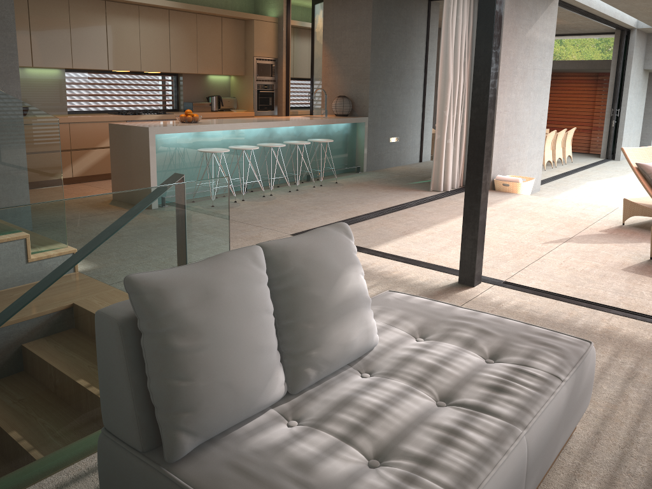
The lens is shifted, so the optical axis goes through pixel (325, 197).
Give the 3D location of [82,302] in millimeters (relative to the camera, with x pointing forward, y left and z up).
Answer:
(1991, 862, -371)

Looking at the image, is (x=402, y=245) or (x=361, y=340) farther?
(x=402, y=245)

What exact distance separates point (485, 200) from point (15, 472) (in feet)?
10.2

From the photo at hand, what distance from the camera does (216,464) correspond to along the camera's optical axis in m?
1.47

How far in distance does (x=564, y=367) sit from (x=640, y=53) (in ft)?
49.4

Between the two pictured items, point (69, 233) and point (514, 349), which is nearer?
point (69, 233)

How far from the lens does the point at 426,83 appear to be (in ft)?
34.3

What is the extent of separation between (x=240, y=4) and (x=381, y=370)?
932 centimetres

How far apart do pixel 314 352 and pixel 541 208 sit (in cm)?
567

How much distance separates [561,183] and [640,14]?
12.9 feet

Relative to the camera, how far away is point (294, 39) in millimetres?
10852

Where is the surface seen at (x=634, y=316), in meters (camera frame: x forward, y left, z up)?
(3.53, -1.94, -0.75)

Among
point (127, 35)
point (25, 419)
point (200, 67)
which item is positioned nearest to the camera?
point (25, 419)

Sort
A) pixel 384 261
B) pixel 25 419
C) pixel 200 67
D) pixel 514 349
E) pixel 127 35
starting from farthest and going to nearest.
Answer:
1. pixel 200 67
2. pixel 127 35
3. pixel 384 261
4. pixel 514 349
5. pixel 25 419

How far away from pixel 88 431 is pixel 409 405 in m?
1.20

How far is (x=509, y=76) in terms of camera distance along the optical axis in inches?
315

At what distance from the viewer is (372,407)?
1720mm

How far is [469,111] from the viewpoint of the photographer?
7976 millimetres

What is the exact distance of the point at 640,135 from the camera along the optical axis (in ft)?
52.7

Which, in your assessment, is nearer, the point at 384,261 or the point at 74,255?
the point at 74,255

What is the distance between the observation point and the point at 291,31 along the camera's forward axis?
10766 mm

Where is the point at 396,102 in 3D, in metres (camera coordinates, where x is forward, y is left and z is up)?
(9.79, -1.22, 1.65)

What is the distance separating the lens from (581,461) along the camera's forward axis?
2130 mm
